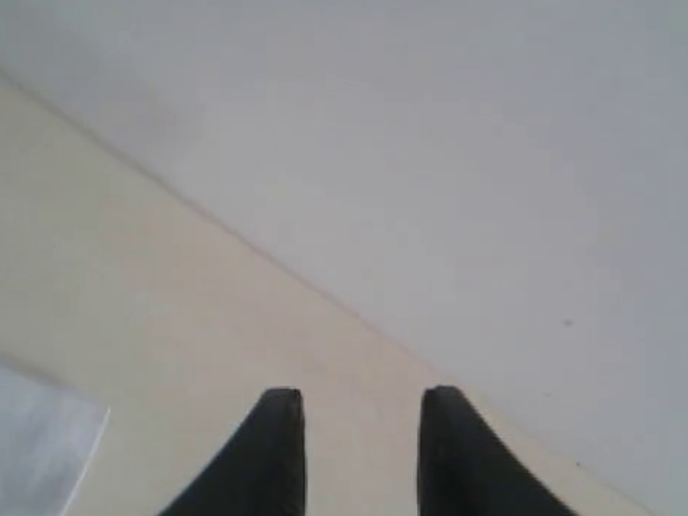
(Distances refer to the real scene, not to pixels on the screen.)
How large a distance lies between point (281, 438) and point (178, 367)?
0.222 m

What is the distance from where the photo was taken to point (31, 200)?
1.031 ft

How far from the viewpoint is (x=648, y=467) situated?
37.2 centimetres

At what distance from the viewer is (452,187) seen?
0.904ft

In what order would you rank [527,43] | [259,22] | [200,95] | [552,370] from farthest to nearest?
1. [552,370]
2. [200,95]
3. [259,22]
4. [527,43]

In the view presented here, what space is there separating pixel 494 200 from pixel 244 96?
0.105m

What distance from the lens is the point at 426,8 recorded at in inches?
8.78

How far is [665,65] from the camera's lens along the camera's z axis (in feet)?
0.676

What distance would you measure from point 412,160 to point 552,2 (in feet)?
0.274

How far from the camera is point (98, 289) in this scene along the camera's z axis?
31.0 cm

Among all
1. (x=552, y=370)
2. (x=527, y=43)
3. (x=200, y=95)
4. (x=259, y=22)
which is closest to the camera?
(x=527, y=43)

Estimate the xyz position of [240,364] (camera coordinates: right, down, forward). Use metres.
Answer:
(-0.046, 0.047, 0.324)

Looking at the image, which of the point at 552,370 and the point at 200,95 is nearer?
the point at 200,95

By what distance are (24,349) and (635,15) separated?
0.795 feet

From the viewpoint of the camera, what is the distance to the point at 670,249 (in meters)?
0.256

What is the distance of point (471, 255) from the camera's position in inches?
11.83

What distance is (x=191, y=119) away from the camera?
0.307 m

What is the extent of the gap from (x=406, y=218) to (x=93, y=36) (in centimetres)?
14.5

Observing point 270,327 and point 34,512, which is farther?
point 270,327

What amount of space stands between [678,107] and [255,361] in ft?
0.660

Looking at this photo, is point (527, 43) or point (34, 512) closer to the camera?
point (527, 43)

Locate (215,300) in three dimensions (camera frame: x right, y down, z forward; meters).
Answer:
(-0.058, 0.019, 0.333)

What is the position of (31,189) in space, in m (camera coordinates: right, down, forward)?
(-0.134, -0.029, 0.316)
